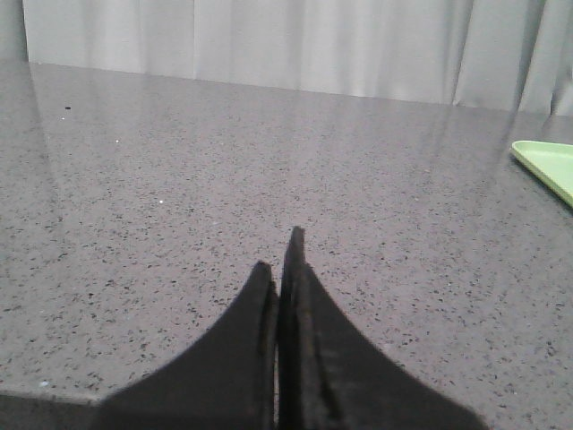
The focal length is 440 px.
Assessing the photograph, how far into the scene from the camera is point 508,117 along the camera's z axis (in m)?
0.699

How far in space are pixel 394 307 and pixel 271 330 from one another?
163mm

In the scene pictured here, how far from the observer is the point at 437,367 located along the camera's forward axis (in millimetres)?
207

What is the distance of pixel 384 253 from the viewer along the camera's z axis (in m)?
0.294

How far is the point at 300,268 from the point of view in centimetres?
11.2

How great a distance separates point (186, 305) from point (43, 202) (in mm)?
162

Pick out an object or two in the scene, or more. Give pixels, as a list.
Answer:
- flat rectangular light green tray (548,165)

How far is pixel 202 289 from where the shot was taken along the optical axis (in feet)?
0.803

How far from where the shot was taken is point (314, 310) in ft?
0.299

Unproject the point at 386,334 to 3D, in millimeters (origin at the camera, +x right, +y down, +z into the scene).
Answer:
(50, 71, 224)

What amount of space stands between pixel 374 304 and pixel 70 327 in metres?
0.156

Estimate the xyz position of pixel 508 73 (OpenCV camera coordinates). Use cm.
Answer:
(36.5, -19.9, 72.8)

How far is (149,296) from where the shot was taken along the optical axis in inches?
9.28

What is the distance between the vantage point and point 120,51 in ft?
2.468

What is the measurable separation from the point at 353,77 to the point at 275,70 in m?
0.134

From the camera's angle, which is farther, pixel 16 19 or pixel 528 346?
pixel 16 19

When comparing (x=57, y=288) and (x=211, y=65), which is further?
(x=211, y=65)
